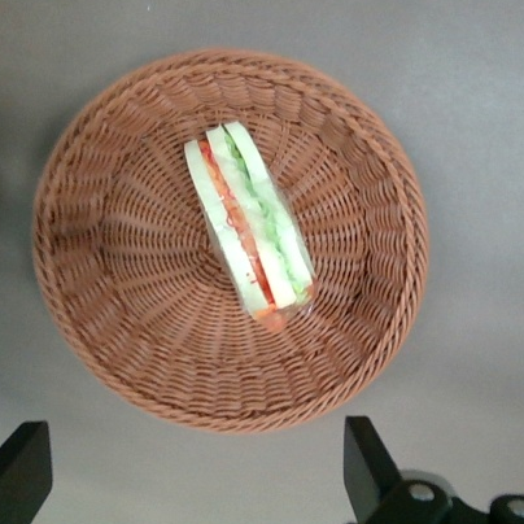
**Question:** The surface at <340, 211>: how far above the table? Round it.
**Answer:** about 0.02 m

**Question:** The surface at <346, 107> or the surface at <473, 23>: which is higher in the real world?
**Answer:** the surface at <346, 107>

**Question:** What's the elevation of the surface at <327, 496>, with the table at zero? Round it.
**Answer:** about 0.00 m

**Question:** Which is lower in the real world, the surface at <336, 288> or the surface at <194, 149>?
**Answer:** the surface at <336, 288>

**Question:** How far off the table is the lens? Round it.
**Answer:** about 0.41 m

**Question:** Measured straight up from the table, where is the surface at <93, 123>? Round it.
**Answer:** about 0.06 m

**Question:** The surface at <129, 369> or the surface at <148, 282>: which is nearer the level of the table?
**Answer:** the surface at <148, 282>

